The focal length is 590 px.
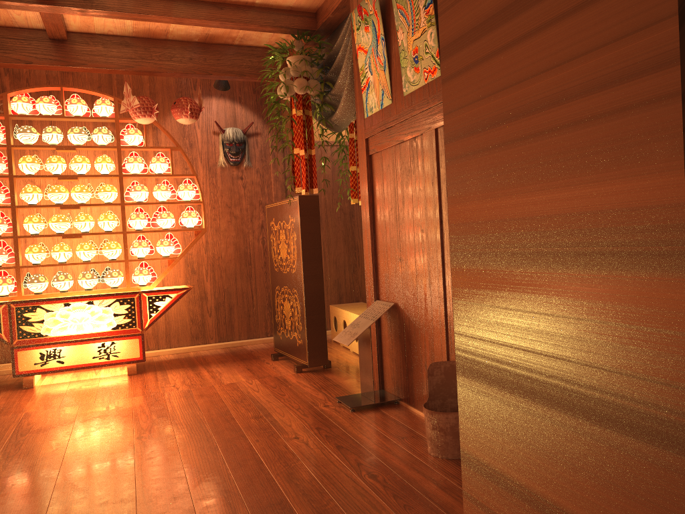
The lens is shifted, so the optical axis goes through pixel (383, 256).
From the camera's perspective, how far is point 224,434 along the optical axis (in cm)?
290

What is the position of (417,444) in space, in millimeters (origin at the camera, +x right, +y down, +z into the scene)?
(150, 829, 2622)

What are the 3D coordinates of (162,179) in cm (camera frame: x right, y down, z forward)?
(-198, -70, 529)

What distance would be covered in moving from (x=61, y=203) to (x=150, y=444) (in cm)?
247

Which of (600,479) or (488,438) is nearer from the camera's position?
(600,479)

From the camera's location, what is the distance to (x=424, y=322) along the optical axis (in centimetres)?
296

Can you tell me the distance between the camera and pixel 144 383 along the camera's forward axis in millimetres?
4143

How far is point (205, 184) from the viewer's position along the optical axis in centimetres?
544

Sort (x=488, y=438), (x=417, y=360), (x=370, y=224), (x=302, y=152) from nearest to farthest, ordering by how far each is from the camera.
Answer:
1. (x=488, y=438)
2. (x=417, y=360)
3. (x=370, y=224)
4. (x=302, y=152)

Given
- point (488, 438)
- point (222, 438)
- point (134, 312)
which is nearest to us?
point (488, 438)

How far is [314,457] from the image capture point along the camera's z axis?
2.53 meters

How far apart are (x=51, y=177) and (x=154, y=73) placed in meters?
1.09

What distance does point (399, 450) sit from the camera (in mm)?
2552

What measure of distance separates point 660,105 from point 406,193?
2835 millimetres

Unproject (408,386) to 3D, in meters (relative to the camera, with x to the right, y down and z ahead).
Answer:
(0.13, 0.70, 3.18)

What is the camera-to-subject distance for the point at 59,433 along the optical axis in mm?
3072

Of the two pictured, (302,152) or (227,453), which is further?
(302,152)

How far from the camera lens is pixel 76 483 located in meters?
2.38

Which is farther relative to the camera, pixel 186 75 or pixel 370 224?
pixel 186 75

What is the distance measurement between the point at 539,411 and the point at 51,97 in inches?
201

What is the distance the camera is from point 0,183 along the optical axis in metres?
4.37

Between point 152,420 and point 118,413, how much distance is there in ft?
1.03

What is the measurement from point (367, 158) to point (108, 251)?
2361mm
